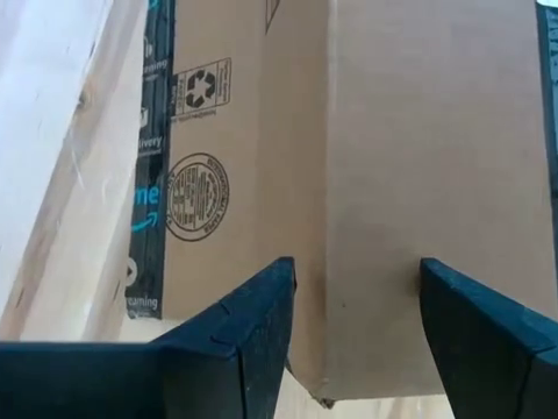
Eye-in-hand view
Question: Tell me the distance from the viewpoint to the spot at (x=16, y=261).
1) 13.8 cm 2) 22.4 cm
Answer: 2

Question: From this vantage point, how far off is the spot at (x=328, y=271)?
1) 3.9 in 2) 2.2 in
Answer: 1

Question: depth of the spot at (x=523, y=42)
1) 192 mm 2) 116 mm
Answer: 2

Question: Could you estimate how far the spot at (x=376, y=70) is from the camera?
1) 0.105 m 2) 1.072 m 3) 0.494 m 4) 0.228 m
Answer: 1

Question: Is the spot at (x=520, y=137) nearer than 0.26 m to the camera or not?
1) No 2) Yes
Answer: 2

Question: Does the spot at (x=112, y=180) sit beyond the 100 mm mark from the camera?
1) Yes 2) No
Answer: 1

